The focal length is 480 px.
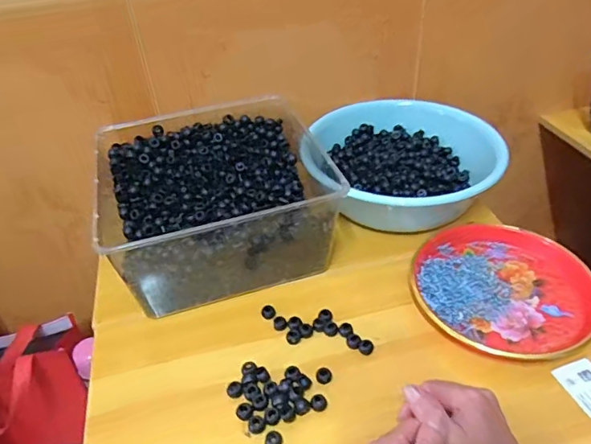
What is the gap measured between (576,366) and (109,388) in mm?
511

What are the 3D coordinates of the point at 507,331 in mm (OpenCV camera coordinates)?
(249, 129, 566)

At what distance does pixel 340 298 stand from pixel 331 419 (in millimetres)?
209

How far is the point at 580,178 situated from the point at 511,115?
531mm

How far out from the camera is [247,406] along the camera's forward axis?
0.51 meters

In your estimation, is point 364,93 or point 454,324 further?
point 364,93

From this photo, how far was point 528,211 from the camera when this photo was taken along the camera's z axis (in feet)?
3.47

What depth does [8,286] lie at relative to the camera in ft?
2.85

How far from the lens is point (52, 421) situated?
3.031ft

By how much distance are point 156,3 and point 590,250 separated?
1.38m

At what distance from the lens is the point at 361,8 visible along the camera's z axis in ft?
2.44

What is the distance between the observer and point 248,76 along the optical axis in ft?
2.56

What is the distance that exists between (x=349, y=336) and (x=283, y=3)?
0.51 meters

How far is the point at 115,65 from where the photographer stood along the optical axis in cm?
71.3

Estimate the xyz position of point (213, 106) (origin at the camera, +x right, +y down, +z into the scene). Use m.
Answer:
(-0.132, -0.186, 0.778)

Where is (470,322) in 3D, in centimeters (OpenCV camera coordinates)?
(20.9, 12.0, 57.4)

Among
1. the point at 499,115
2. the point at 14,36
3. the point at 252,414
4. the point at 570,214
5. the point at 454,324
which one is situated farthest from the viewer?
the point at 570,214

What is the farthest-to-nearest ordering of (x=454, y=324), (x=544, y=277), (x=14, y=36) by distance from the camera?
(x=14, y=36) → (x=544, y=277) → (x=454, y=324)

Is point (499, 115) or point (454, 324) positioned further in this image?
point (499, 115)

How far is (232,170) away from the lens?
2.419ft

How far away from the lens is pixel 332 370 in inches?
21.28

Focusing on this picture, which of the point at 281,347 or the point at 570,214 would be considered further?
the point at 570,214

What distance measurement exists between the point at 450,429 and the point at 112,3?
671 mm
